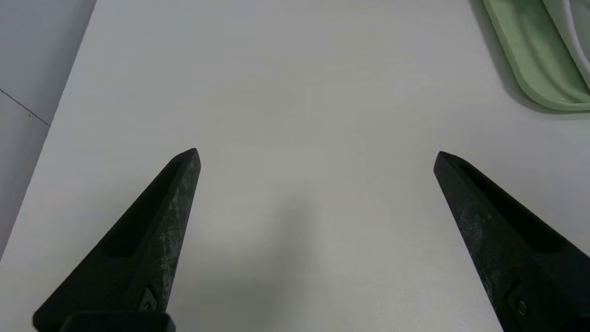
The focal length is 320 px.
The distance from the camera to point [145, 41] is 33 cm.
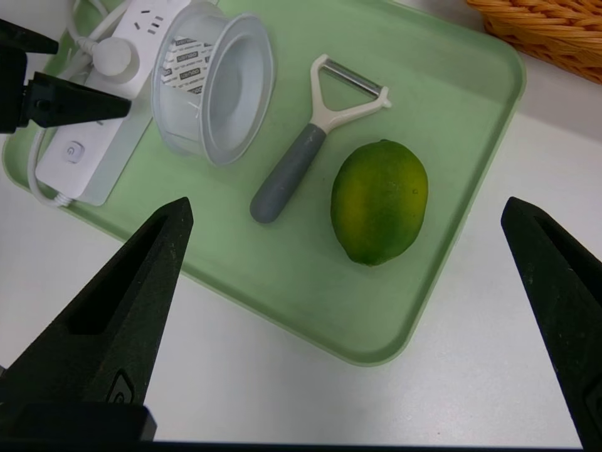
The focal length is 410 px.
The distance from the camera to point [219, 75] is 27 cm.
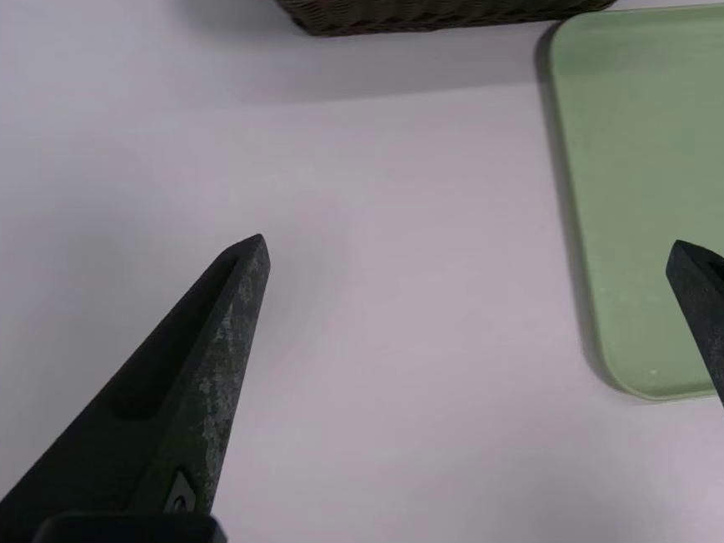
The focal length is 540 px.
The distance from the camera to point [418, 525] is 31 cm.
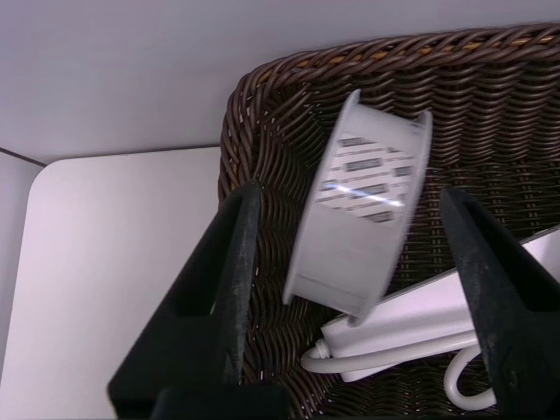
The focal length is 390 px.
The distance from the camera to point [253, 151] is 18 cm.
